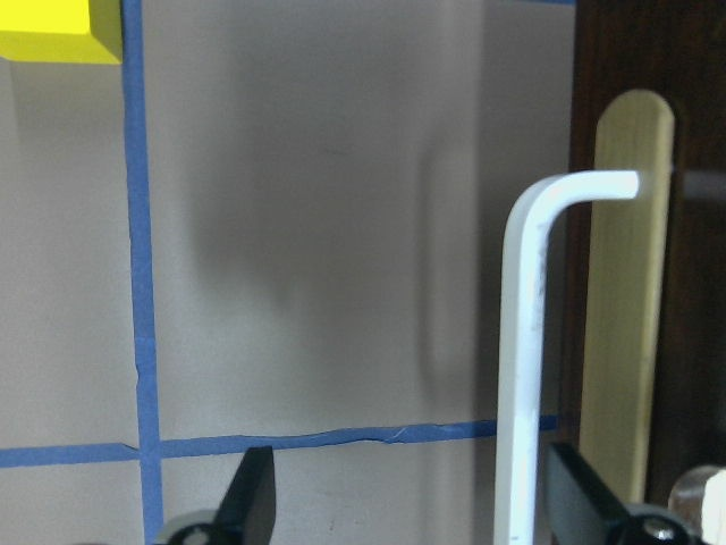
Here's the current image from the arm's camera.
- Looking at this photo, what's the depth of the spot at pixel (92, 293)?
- 0.259m.
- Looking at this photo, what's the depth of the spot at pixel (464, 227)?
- 0.291m.
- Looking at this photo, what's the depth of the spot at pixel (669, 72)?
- 0.136m.
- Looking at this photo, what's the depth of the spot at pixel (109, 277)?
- 0.259m.
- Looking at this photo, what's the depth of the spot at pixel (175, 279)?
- 0.265m.
